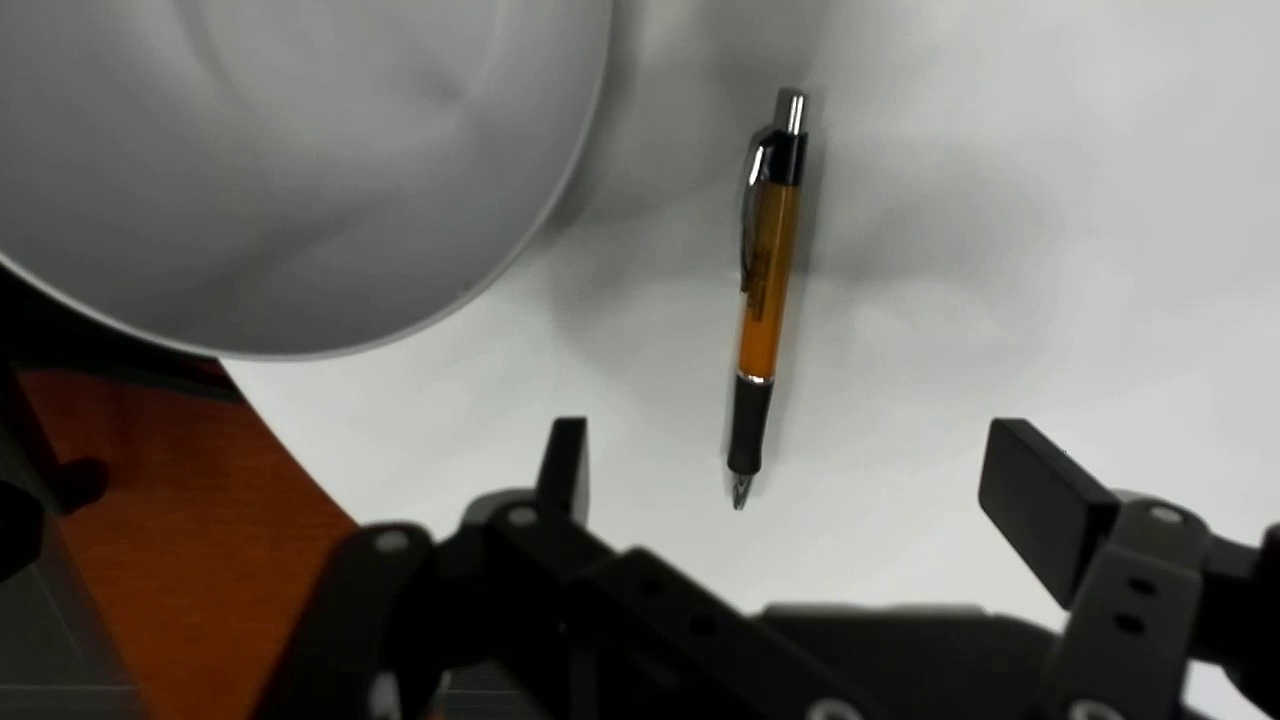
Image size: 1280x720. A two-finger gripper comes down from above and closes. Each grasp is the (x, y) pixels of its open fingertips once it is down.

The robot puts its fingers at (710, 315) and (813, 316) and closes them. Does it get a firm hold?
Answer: Yes

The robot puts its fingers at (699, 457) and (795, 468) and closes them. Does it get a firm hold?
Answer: No

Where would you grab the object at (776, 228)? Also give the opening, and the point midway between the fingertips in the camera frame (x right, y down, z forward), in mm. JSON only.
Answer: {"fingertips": [[707, 321], [814, 326]], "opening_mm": 34, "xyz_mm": [37, -12, 237]}

